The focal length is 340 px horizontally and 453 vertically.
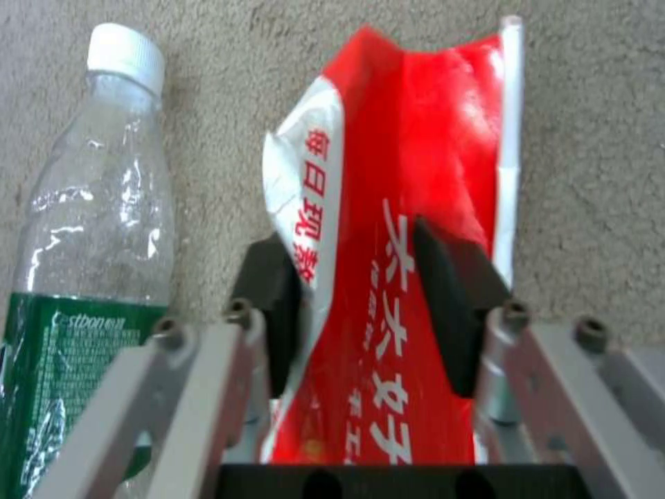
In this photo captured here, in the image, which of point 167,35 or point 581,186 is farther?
point 167,35

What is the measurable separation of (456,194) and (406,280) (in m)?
0.028

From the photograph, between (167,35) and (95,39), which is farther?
(167,35)

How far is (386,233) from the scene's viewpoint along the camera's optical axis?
0.119 meters

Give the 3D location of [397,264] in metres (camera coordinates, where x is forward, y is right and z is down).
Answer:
(0.119, 0.022, 0.004)

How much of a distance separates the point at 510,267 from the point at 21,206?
25.7 centimetres

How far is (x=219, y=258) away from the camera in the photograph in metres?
0.151

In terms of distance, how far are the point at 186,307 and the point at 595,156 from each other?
0.164 m

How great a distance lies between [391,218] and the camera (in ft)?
0.393

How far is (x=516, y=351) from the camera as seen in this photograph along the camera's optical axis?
0.073 m

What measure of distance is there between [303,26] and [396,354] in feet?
0.362

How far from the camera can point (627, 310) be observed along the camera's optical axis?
105 millimetres

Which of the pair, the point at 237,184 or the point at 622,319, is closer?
the point at 622,319

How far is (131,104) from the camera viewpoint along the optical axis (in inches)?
5.79

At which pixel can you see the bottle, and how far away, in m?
[97, 229], 0.132 m

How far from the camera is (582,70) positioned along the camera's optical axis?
0.113 m

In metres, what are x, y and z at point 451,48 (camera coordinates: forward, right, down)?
(0.130, 0.044, -0.058)

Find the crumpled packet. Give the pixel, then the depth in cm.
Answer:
(409, 229), 12.2 cm

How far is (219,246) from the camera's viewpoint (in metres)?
0.151
